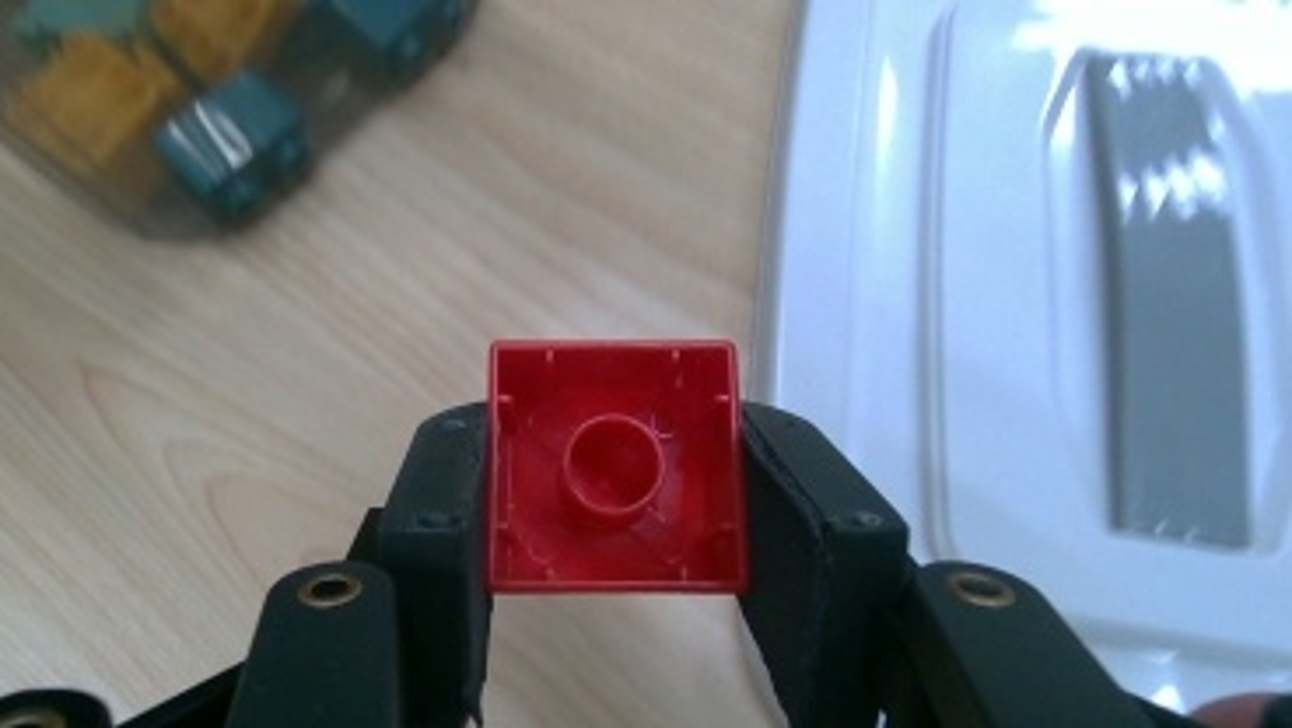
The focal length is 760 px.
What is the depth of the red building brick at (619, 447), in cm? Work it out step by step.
Real span ~ 3.1 cm
Edge pixels: (617, 588), (621, 343)
Span in the image = sqrt((621 - 617)**2 + (588 - 343)**2) = 245 px
Depth = focal length * real span / span in the image = 760 * 3.1 / 245 = 9.6 cm
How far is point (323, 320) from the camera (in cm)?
18.9
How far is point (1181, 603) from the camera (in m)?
0.149
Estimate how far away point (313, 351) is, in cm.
18.6
